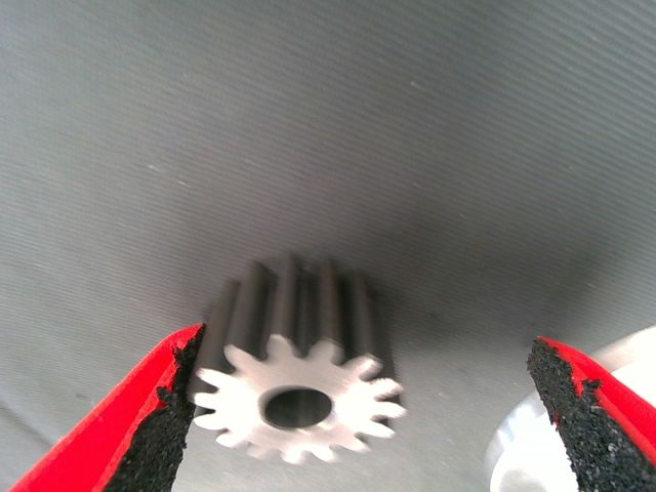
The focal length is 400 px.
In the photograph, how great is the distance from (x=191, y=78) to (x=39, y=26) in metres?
0.023

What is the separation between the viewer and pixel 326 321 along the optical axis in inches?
2.84

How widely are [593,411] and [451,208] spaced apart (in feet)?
0.152

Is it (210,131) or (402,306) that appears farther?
(402,306)

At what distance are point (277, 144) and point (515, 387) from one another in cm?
9.7

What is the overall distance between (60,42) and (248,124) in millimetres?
31

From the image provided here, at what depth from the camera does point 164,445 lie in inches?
2.88

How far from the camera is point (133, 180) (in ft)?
0.247

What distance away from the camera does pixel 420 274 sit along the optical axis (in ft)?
0.296

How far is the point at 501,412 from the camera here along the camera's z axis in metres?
0.122

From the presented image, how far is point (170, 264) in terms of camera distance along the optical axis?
3.41 inches

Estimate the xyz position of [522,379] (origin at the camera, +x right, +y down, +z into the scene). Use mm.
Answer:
(54, 37, 114)

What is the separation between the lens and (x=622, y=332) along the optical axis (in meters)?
0.103

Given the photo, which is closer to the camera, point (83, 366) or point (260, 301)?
point (260, 301)

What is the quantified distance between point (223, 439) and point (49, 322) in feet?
0.178

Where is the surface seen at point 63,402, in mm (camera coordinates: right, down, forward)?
(-79, 44, 115)

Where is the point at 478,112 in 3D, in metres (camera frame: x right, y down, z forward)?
(0.025, -0.024, 0.070)

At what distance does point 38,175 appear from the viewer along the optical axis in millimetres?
74

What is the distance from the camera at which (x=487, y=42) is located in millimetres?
64

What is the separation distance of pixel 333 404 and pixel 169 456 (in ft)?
0.108
